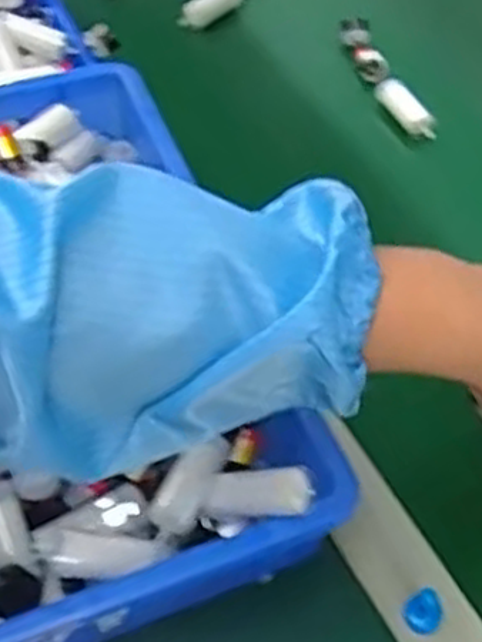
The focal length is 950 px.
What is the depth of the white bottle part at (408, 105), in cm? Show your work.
Edges: (381, 81), (433, 139)
Real span: about 6.1 cm
Span in the image = sqrt((433 - 381)^2 + (139 - 81)^2) = 78 px
Depth = focal length * real span / span in the image = 950 * 6.1 / 78 = 74.3 cm
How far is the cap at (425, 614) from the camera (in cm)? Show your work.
Edges: (423, 587), (423, 635)
Real span: about 2.3 cm
Span in the image = 635 - 587 = 48 px
Depth = focal length * real span / span in the image = 950 * 2.3 / 48 = 45.5 cm
